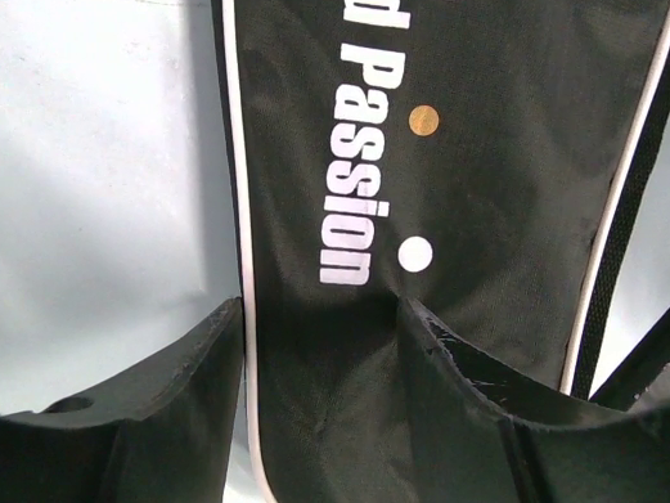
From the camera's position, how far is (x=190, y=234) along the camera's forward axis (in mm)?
149

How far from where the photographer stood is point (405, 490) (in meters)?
0.16

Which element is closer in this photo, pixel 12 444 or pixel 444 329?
pixel 12 444

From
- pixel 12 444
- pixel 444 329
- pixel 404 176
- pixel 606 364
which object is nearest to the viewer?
pixel 12 444

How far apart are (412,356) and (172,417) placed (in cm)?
6.5

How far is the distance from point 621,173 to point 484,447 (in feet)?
0.39

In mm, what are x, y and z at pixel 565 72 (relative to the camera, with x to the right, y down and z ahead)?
(66, -51, 142)

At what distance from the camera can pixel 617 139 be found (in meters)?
0.15

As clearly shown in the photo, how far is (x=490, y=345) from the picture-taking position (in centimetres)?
15.6

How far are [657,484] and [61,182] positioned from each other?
0.463ft

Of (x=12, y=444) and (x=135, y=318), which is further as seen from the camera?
(x=135, y=318)

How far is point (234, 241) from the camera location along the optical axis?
0.15 m

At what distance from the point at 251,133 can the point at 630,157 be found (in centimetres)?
11.4

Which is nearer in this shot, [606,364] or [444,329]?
[444,329]

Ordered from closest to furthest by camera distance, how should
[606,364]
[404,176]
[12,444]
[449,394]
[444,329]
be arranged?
[12,444] < [449,394] < [444,329] < [404,176] < [606,364]

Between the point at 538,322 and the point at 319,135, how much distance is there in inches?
3.55

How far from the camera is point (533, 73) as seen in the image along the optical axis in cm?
14.0

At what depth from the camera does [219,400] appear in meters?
0.11

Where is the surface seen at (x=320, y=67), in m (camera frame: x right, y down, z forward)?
(-0.004, -0.049, 0.131)

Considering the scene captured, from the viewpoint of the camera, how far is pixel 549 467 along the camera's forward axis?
0.05m

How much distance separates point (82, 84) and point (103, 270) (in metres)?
0.05

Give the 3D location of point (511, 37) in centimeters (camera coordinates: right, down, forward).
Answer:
(4.8, -5.9, 13.6)

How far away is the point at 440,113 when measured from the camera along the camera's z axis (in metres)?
0.14
